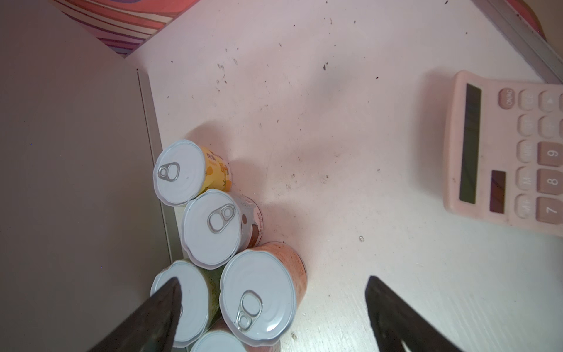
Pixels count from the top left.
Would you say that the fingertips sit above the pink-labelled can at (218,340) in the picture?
yes
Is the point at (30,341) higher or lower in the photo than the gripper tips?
lower
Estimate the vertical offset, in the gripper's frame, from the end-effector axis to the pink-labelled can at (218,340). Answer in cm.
down: 12.3
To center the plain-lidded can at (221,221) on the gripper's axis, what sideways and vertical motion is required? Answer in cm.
left: 4.8, down: 4.5
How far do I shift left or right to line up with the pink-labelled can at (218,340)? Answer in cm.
left: 4.6
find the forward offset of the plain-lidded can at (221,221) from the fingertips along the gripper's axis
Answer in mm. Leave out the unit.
101
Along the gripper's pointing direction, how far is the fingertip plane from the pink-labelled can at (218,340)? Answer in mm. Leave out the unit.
38
